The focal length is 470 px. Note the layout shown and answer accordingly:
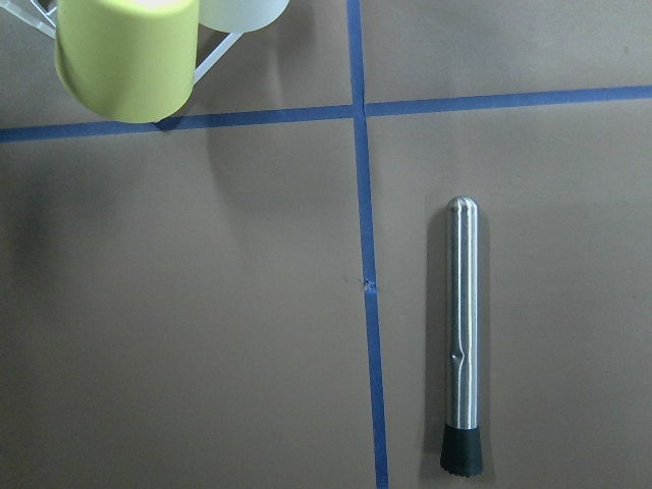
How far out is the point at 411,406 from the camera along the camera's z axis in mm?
376

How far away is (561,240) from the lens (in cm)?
36.7

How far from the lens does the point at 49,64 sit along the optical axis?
352mm

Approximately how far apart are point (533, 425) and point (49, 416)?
1.261ft

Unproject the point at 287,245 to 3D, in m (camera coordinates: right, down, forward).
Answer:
(-0.030, -0.002, 0.365)

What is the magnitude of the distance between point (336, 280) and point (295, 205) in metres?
0.07

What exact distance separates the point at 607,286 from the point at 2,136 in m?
0.48

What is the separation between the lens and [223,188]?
361 mm

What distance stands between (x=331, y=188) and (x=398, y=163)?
0.06 m

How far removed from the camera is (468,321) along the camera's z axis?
1.171 ft

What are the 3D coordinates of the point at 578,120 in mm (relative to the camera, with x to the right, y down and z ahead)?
(192, -97, 360)

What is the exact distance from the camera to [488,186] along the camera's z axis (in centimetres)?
36.3

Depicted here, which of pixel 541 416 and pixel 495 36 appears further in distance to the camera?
pixel 541 416

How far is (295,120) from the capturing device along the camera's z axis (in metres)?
0.36

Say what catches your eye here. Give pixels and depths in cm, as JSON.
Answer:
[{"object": "steel muddler", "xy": [465, 345], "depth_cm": 35.8}]

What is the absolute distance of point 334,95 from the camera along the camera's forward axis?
35.6 centimetres
